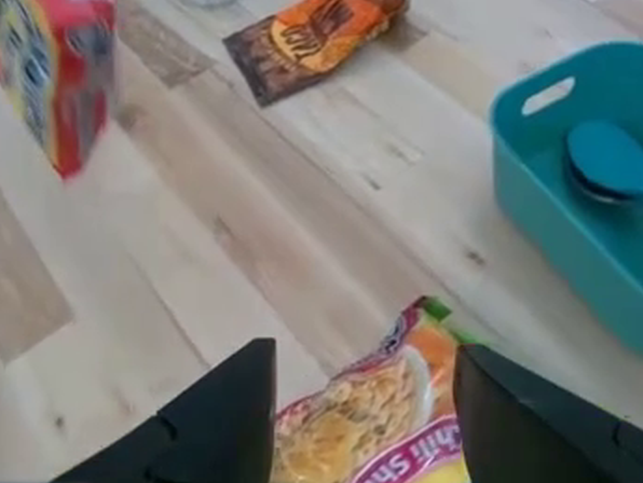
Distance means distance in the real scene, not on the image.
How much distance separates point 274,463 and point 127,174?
0.222m

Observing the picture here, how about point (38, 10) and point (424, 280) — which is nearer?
point (38, 10)

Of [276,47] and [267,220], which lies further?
[276,47]

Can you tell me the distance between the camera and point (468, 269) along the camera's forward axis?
1.068 ft

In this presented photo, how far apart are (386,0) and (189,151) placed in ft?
0.544

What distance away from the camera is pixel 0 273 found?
0.358 metres

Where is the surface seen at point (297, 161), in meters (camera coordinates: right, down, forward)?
(-0.015, -0.050, 0.379)

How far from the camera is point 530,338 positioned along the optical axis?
30.1 cm

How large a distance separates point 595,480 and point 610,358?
0.843 feet

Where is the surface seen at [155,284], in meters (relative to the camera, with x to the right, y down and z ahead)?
(-0.094, 0.024, 0.342)

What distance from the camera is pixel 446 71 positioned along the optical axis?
15.99 inches

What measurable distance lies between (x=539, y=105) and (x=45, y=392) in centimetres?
31.8

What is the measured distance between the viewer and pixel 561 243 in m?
0.290

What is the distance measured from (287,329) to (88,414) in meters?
0.111

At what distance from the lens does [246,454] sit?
8.0 cm

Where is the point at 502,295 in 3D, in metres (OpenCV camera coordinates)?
(0.094, 0.028, 0.315)

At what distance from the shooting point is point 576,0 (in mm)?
430

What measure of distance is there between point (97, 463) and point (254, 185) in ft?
1.036

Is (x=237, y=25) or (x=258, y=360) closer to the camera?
(x=258, y=360)

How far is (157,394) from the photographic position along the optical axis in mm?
306

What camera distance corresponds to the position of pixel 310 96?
408 mm

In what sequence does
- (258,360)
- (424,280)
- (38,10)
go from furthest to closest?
(424,280)
(38,10)
(258,360)

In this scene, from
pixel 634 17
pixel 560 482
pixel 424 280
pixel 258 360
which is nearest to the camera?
pixel 560 482
